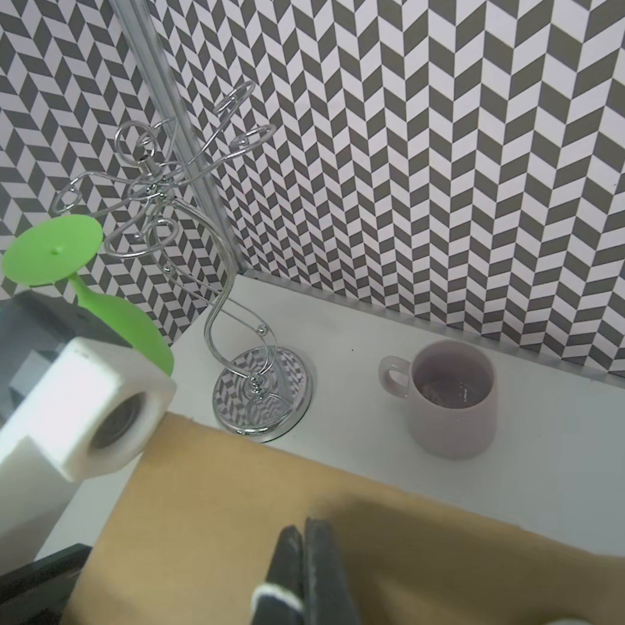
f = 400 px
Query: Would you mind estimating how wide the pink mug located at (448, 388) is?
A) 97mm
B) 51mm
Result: A
